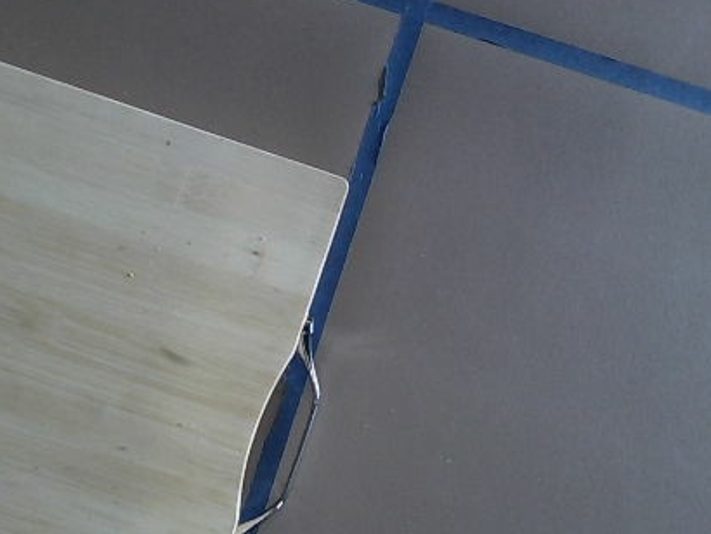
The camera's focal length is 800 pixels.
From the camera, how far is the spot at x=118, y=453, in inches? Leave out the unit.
14.1
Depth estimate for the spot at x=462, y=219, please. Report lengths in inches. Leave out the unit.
15.0
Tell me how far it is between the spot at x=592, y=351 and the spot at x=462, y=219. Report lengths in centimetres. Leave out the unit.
8.8
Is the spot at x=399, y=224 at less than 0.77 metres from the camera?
yes
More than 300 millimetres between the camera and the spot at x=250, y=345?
yes
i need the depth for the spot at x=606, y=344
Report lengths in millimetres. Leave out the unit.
388
